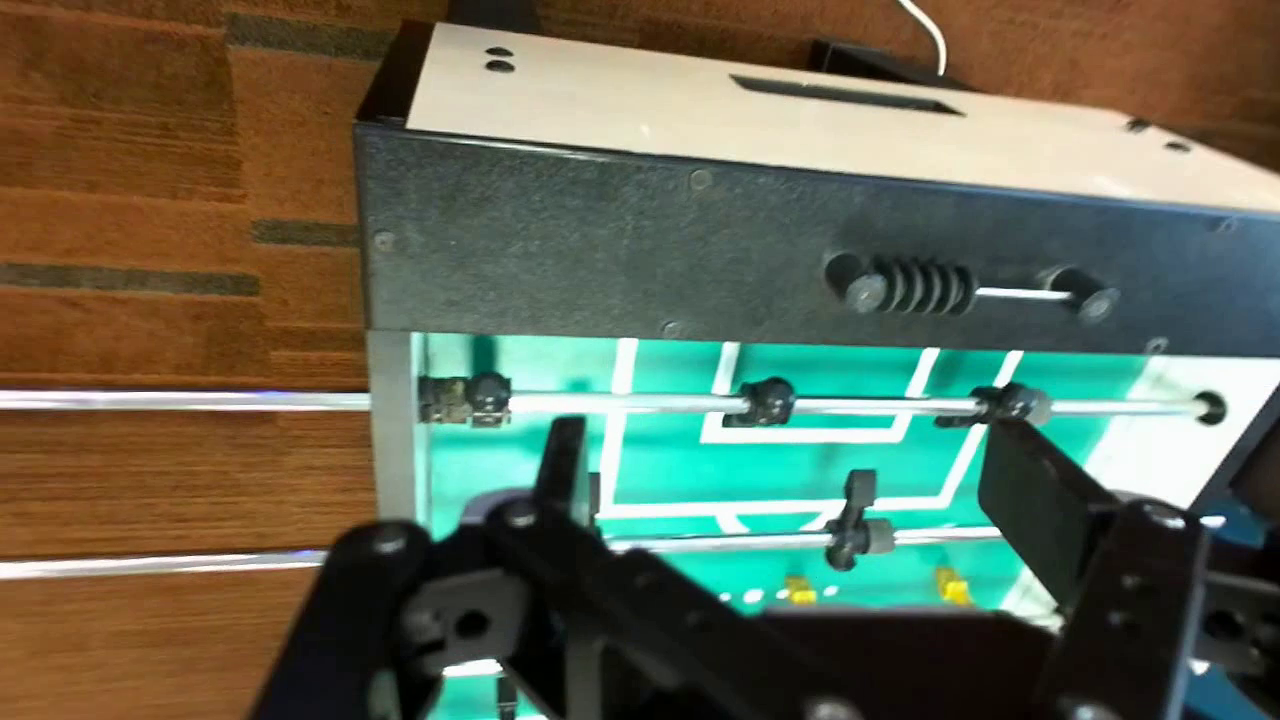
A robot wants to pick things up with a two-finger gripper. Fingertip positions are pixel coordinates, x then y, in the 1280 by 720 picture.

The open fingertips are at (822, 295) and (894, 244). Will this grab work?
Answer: Yes

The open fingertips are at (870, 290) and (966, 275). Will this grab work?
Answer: No

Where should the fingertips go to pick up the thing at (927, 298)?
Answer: [[887, 315], [916, 245]]

